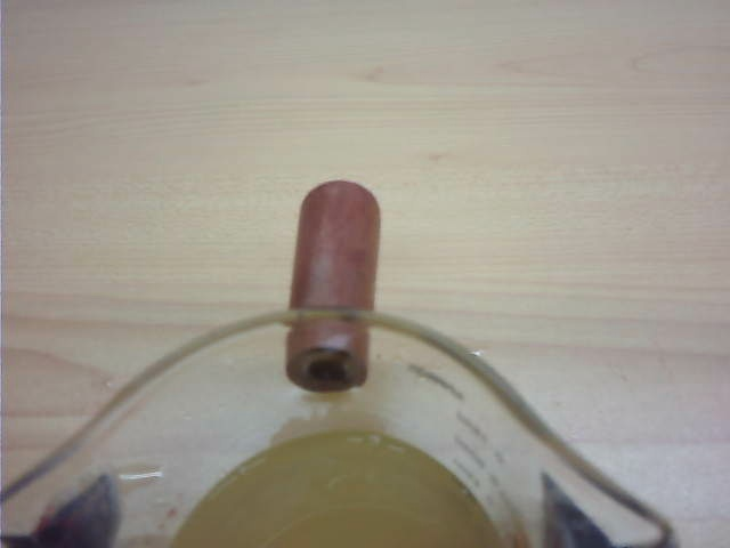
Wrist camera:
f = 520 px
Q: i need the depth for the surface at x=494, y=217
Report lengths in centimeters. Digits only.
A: 17.3
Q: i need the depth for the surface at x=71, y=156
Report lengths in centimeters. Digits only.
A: 22.1
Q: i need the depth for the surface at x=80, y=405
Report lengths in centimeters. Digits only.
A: 13.0
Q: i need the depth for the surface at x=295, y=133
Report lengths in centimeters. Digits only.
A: 22.3
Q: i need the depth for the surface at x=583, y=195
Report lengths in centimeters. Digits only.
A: 17.8
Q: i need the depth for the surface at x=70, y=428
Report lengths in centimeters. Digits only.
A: 12.6
